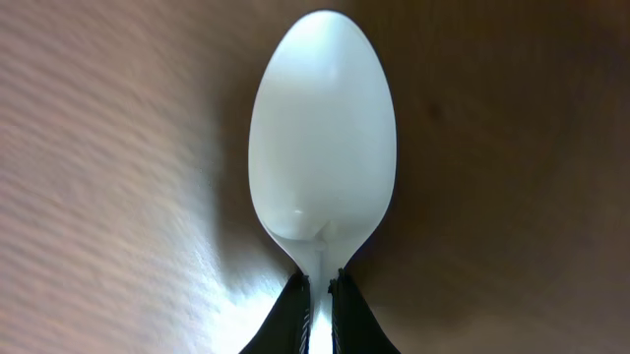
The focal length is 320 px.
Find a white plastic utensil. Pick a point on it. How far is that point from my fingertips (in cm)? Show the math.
Where the fingertips would meet: pixel (314, 290), depth ≈ 9.5 cm
White plastic utensil: pixel (322, 133), depth ≈ 7.9 cm
Forward = object depth − fingertip depth = 7.9 − 9.5 = -1.6 cm
Right of the fingertips ≈ 0.2 cm
Down from the fingertips ≈ -4.5 cm
Distance = √(forward² + right² + down²) = √((-1.6)² + 0.2² + (-4.5)²) = 4.8 cm
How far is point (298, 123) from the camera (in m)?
0.08
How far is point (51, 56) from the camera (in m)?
0.08
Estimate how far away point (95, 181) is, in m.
0.09
